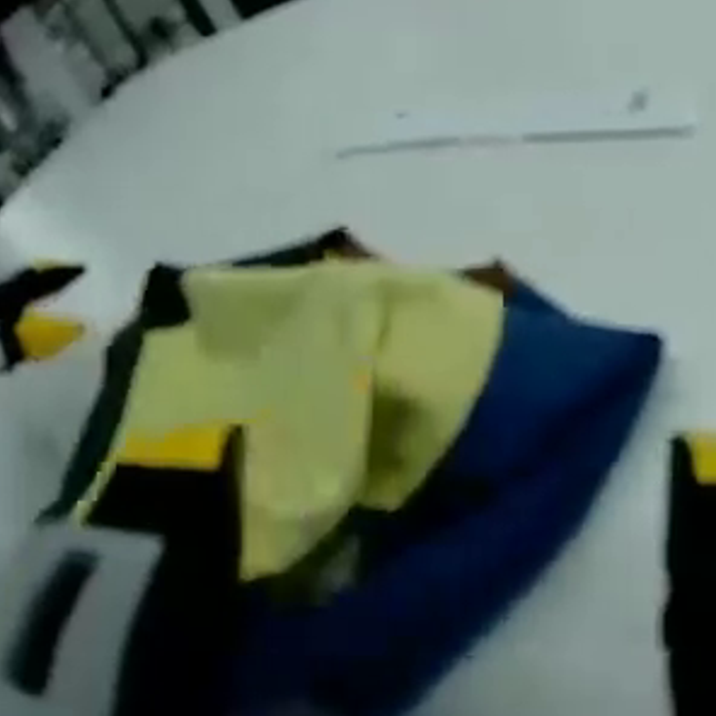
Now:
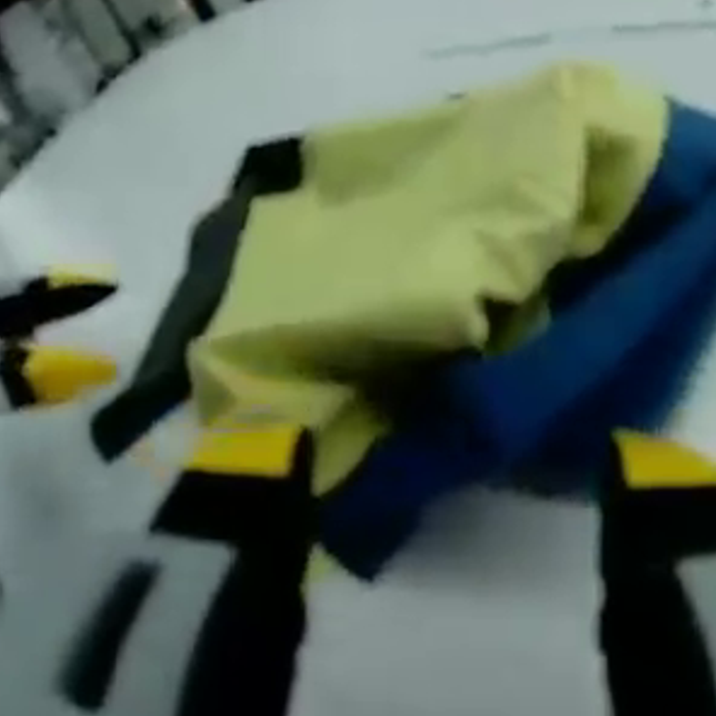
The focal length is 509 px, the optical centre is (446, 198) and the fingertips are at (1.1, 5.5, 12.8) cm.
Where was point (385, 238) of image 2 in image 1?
[239, 409]
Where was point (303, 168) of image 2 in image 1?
[188, 304]
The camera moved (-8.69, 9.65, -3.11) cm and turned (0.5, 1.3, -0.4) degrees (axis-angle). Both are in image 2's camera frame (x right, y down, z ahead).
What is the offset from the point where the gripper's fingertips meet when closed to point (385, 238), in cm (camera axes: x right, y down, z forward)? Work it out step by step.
Match in image 1: (239, 409)
Lens distortion: too large to triangulate
Depth: about 27.4 cm
Right of the camera = (x - centre x) * depth / focal length = (385 - 446) * 27.4 / 509 = -3.3 cm
Down from the camera = (y - centre y) * depth / focal length = (238 - 198) * 27.4 / 509 = 2.2 cm
Offset = (right, down, depth) - fingertips = (-3.3, 2.2, 27.4) - (1.1, 5.5, 12.8) = (-4.4, -3.3, 14.6) cm
Between the fingers? no
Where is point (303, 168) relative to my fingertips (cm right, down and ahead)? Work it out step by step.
Match in image 1: (188, 304)
Lens distortion: too large to triangulate
Depth: about 34.3 cm
Right of the camera: about -9.9 cm
Down from the camera: about -2.1 cm
Offset = (right, down, depth) - fingertips = (-9.9, -2.1, 34.3) - (1.1, 5.5, 12.8) = (-11.0, -7.6, 21.5) cm
Between the fingers? no
